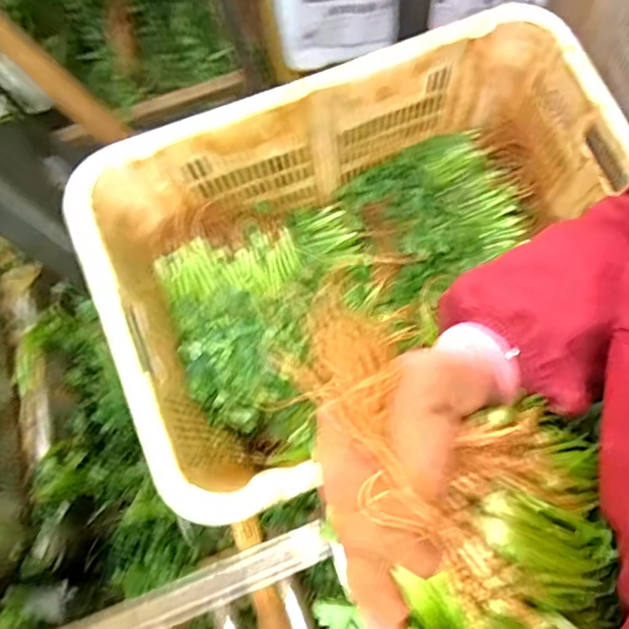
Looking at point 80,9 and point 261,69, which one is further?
point 261,69

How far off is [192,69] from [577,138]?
1.433m

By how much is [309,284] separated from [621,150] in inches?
19.67

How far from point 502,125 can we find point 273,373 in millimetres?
580

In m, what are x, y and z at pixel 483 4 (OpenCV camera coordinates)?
(0.293, -0.533, 0.894)

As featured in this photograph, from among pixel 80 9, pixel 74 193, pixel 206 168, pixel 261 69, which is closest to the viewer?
pixel 74 193

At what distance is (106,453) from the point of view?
3.738ft

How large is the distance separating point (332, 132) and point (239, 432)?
476 mm

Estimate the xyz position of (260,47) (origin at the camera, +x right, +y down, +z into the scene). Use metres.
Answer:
(-0.171, -0.877, 1.765)

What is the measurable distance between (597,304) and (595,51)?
90.3 cm

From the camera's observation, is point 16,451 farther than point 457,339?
Yes

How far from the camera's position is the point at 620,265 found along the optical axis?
0.289m

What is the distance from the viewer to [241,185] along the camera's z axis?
838 mm

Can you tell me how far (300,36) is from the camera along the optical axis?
922 millimetres

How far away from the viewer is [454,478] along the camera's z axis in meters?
0.211

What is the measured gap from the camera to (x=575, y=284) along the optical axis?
28.8cm

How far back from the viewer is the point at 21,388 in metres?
0.991

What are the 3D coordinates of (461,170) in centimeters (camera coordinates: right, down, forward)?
(25.8, -25.2, 89.1)

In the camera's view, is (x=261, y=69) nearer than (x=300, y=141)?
No

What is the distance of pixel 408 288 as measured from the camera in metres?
0.881

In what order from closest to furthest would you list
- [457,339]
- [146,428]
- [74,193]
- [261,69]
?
1. [457,339]
2. [146,428]
3. [74,193]
4. [261,69]

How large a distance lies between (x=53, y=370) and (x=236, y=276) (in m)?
0.541

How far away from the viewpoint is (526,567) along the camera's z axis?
0.202 meters
